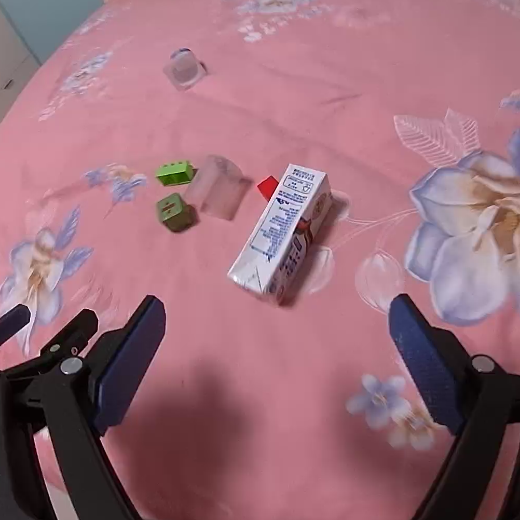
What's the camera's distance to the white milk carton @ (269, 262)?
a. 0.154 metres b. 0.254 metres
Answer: b
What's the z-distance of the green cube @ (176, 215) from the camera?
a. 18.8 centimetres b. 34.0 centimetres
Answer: b
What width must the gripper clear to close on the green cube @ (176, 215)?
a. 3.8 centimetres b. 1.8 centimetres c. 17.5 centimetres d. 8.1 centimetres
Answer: a
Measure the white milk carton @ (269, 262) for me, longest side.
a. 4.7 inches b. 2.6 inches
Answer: a
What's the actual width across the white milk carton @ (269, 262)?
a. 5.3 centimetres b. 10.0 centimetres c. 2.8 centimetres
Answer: a
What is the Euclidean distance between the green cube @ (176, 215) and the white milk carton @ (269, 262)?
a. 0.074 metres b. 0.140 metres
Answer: b
